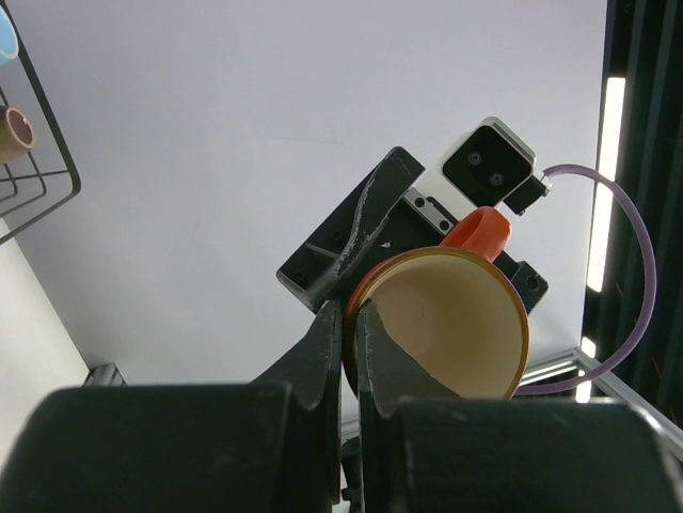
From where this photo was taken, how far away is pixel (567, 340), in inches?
Looks like 35.9in.

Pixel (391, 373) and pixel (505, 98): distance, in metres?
0.683m

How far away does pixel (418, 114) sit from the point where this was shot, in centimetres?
The depth is 64.2cm.

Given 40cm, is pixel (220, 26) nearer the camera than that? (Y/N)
N

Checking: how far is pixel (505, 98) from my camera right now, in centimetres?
It's about 65.9cm away.

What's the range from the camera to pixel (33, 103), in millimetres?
Somewhere near 533mm.

